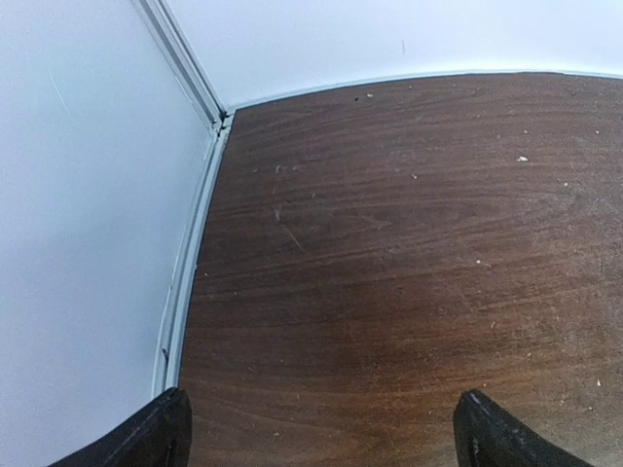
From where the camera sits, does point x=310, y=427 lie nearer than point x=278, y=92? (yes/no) yes
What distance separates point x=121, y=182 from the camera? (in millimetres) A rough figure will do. 297 millimeters
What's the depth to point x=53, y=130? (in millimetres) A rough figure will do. 210 millimeters
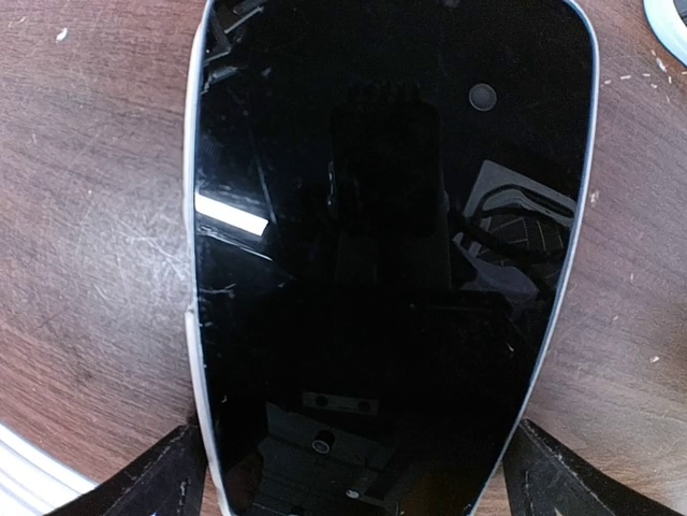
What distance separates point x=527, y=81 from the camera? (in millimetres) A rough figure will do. 64 millimeters
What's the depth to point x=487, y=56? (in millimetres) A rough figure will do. 63 millimeters
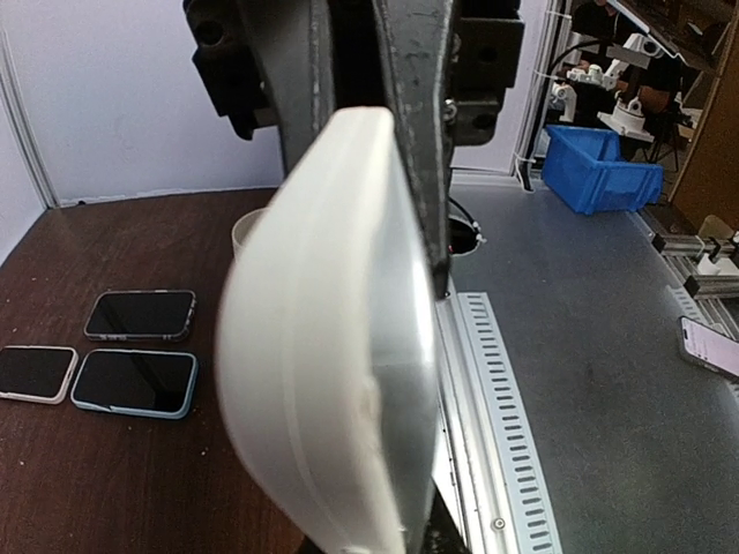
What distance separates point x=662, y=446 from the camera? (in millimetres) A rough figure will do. 325 millimeters
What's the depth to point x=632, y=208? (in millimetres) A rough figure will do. 662 millimeters
